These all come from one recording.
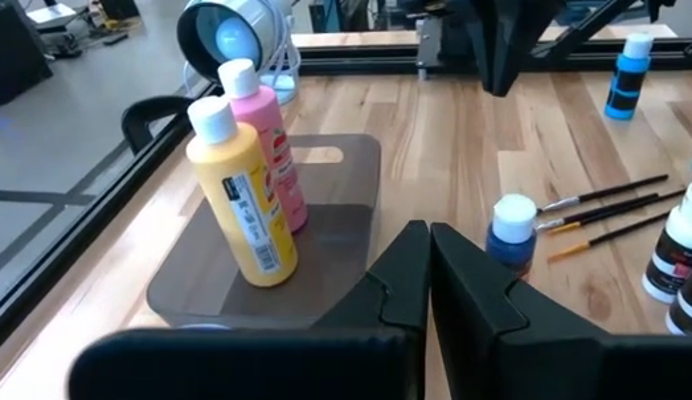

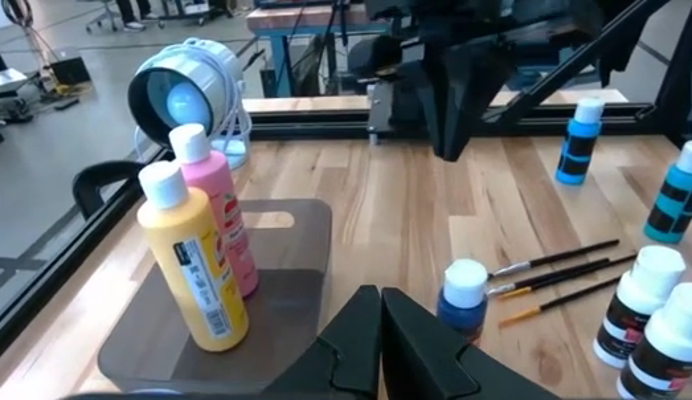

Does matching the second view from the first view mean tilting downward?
no
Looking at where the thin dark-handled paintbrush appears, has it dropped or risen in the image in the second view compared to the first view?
dropped
